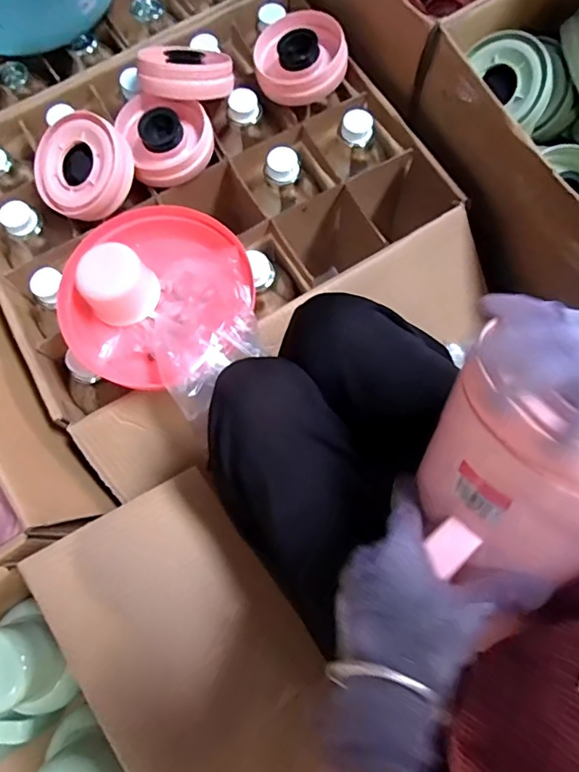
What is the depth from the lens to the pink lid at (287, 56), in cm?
72.5
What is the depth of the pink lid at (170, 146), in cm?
70.1
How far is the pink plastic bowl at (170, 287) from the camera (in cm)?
59.5
